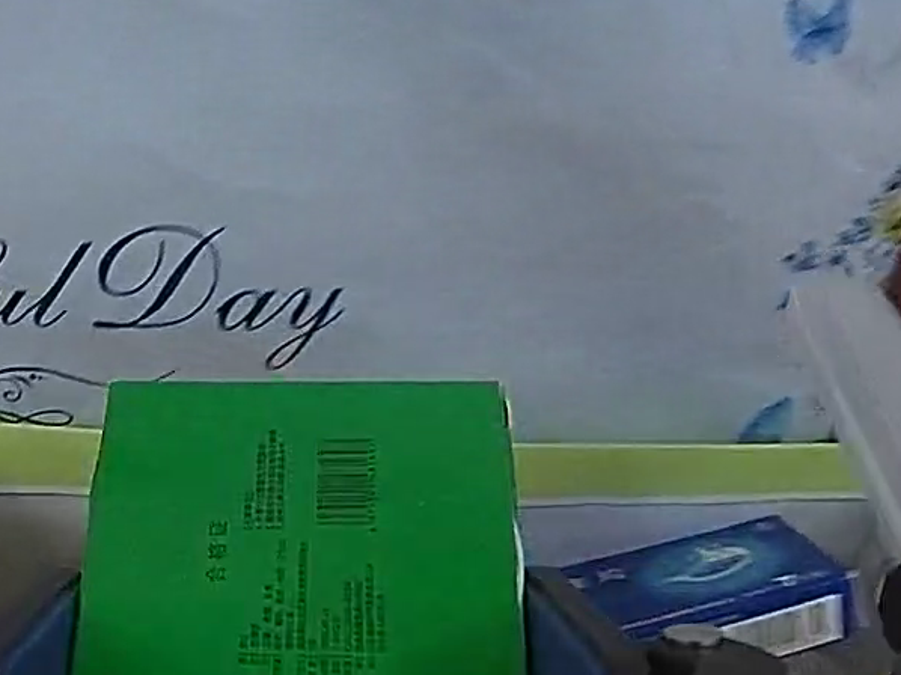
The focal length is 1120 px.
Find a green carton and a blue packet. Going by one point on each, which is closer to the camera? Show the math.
Green carton: at (302, 595), depth ≈ 13.8 cm
Blue packet: at (719, 574), depth ≈ 27.8 cm
Comparison: 13.8 < 27.8
Closer: green carton
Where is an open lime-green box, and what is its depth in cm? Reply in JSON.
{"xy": [678, 466], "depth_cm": 28.4}
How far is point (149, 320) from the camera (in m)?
0.251
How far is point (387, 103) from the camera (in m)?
0.231
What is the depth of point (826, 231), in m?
0.263
